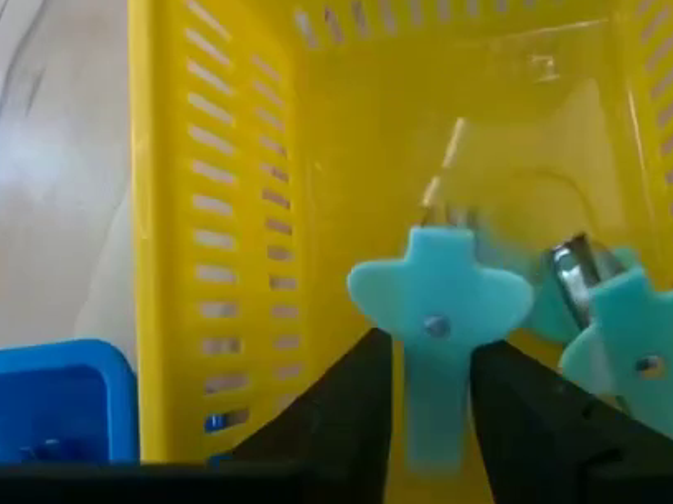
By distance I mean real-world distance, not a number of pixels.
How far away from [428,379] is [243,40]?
0.088 m

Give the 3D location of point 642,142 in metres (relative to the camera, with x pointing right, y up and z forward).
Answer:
(0.075, 0.027, 0.125)

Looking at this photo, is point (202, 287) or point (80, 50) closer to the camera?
point (202, 287)

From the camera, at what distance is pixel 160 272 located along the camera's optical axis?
0.096 meters

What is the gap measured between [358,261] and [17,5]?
0.491ft

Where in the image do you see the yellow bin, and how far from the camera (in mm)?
[197, 206], 107 mm

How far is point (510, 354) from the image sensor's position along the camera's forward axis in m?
0.091

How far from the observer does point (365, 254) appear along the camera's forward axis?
141mm

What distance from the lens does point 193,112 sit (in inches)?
4.32

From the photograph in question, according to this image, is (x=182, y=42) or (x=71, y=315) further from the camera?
(x=71, y=315)

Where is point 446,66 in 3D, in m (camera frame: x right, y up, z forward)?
(0.029, 0.049, 0.141)

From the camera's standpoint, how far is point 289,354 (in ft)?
0.430

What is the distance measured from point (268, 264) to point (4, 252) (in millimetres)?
102

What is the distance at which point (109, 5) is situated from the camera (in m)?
0.179

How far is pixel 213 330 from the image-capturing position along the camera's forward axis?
10.6 cm

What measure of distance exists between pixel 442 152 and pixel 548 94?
31 millimetres

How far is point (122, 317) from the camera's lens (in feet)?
0.532
